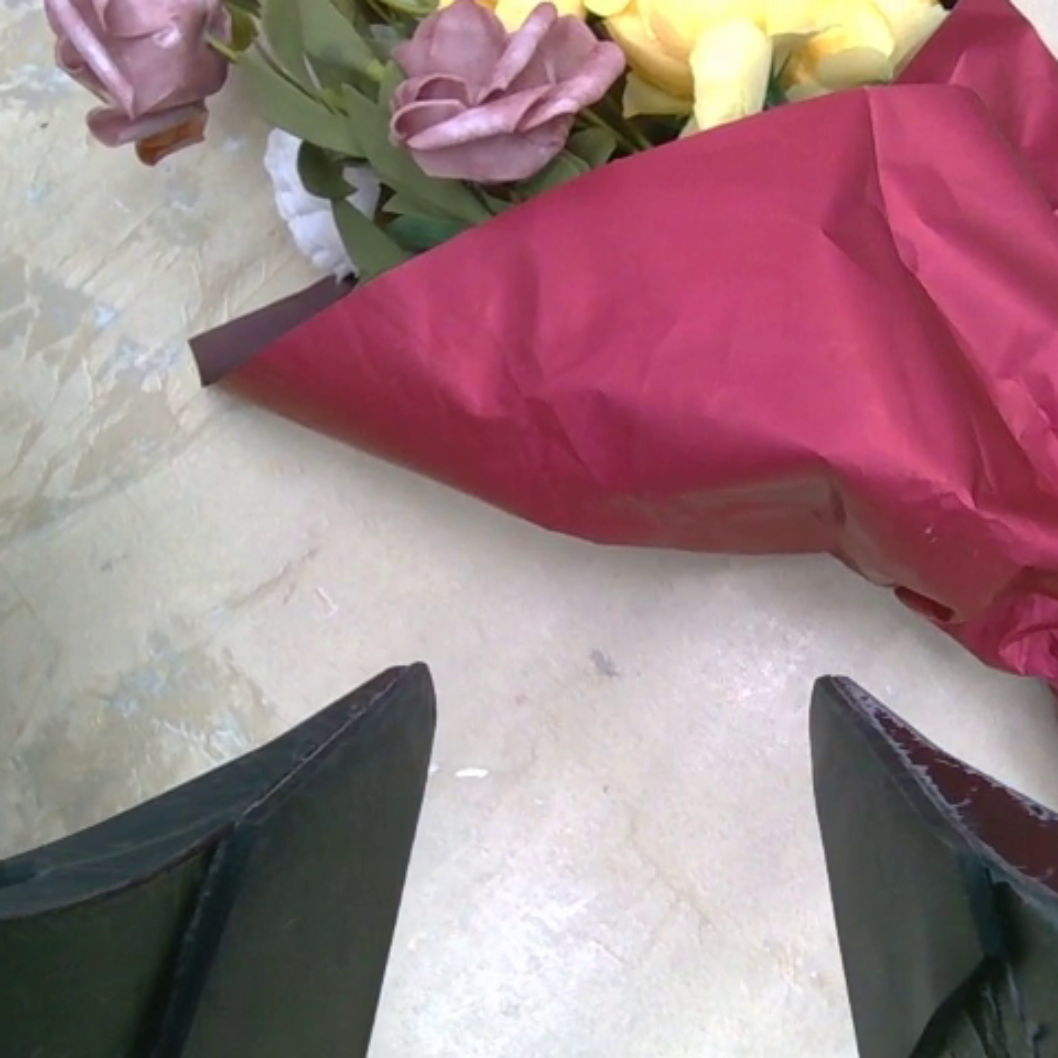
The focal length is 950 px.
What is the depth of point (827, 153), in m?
0.22
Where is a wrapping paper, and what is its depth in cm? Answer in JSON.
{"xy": [878, 340], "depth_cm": 21.4}
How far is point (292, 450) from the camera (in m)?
0.32
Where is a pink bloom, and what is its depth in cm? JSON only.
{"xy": [494, 89], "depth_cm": 21.0}
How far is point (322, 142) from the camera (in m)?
0.24
